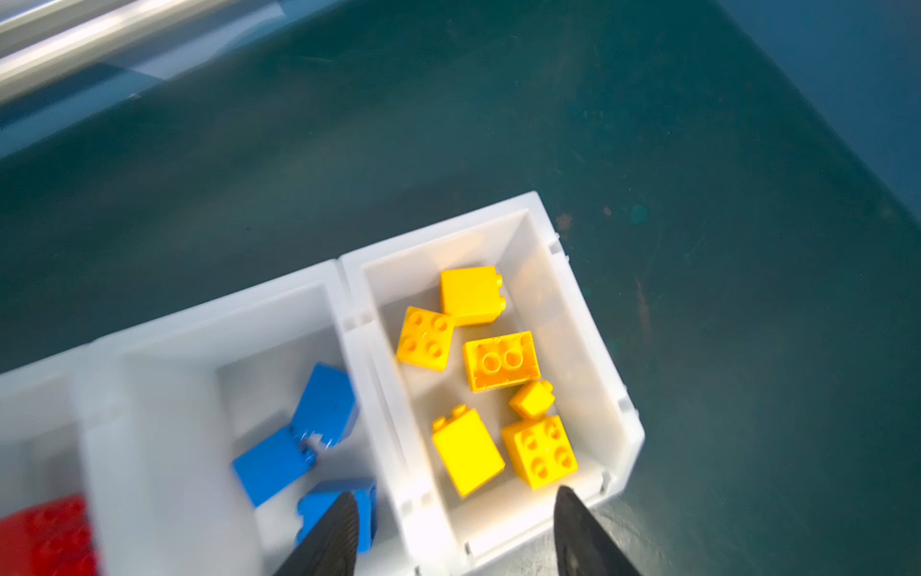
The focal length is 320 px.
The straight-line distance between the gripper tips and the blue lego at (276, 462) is 159 millimetres.
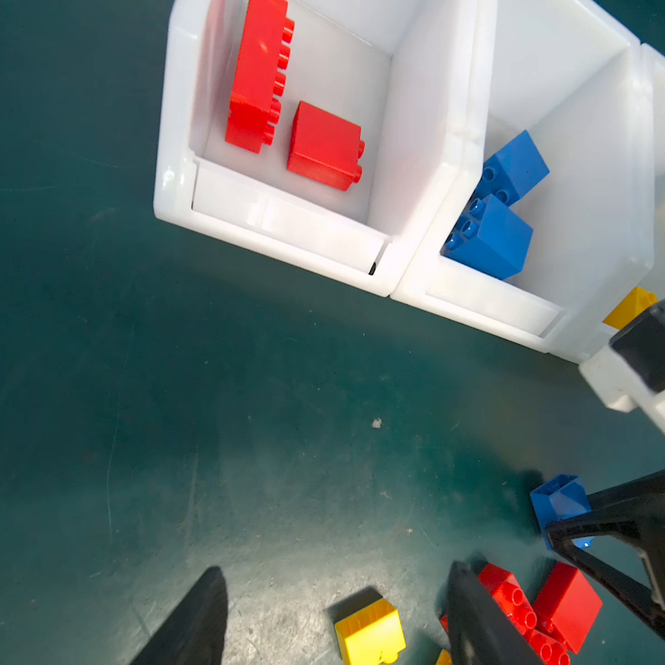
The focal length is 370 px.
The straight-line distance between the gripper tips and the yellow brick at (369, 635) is 127 millimetres.
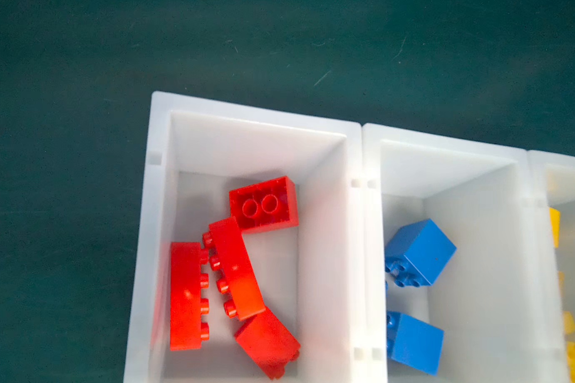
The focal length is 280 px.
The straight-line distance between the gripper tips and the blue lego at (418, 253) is 171 millimetres.
